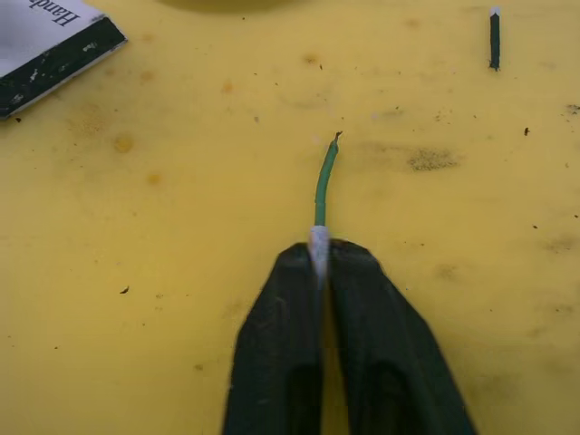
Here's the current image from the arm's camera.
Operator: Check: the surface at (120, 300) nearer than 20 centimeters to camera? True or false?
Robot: true
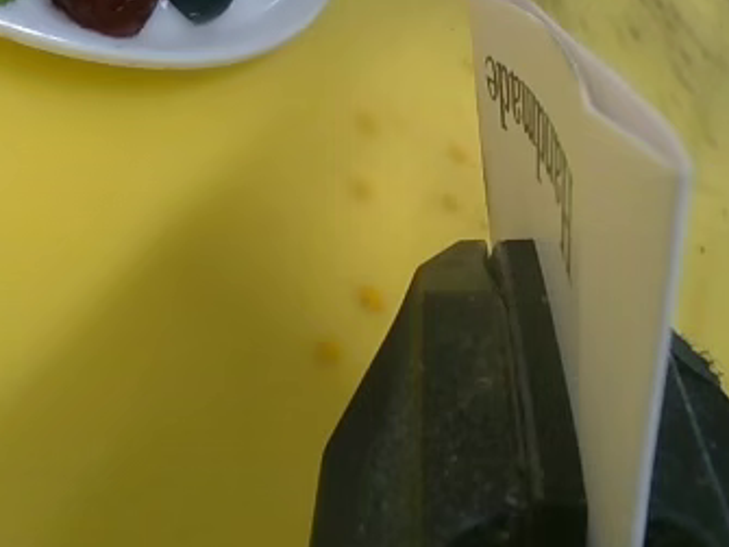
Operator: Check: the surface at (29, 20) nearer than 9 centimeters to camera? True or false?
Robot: false
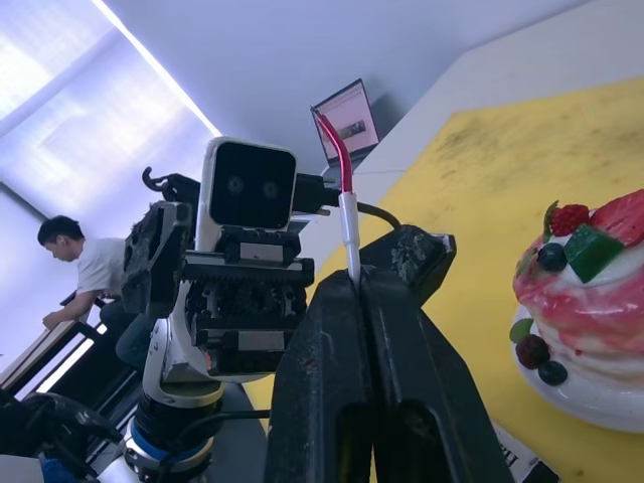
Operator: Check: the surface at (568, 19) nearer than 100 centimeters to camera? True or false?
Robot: true
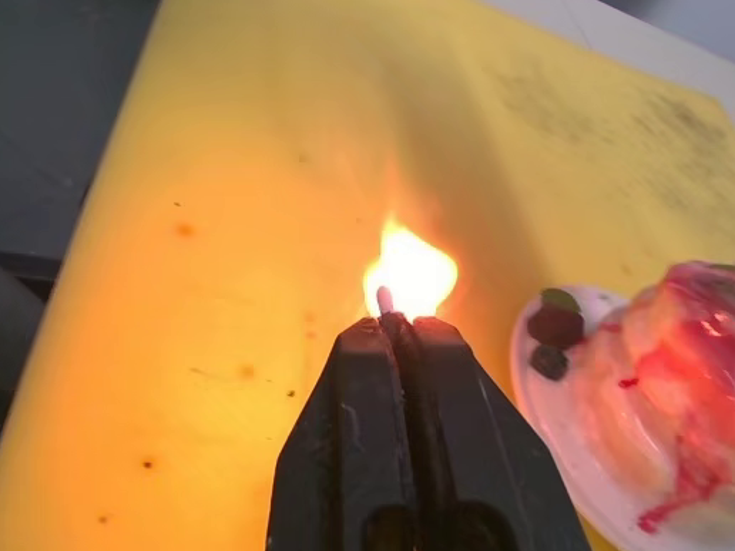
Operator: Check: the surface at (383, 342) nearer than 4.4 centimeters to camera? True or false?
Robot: false
